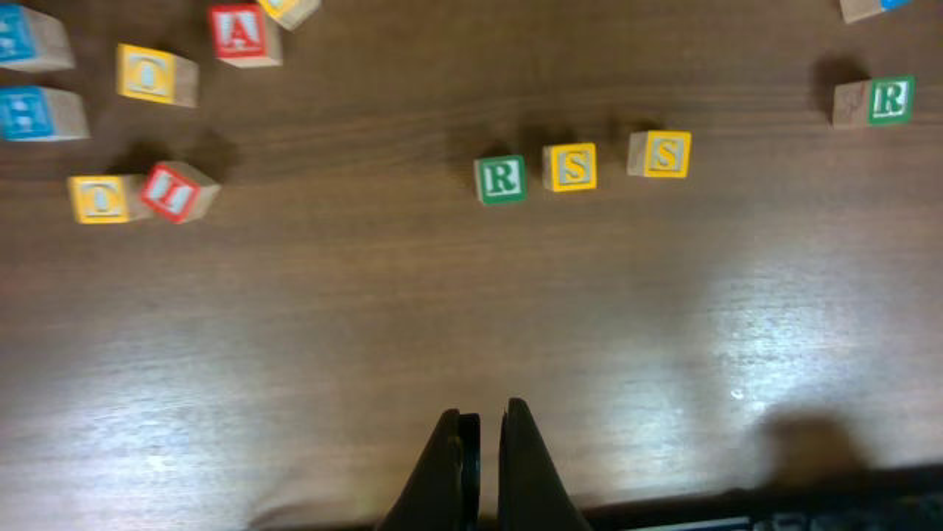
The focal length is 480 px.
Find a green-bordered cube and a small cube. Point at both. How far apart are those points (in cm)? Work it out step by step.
Green-bordered cube: at (498, 170), depth ≈ 32.0 cm
Small cube: at (158, 78), depth ≈ 29.4 cm
Offset in the image plane ≈ 21.9 cm
Depth offset = 32.0 - 29.4 = 2.6 cm
Straight-line distance = sqrt(offset in the image plane^2 + depth offset^2) = sqrt(21.9^2 + 2.6^2) = 22.1 cm
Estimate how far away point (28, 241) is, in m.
0.341
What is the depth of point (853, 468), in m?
0.434
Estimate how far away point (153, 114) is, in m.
0.326
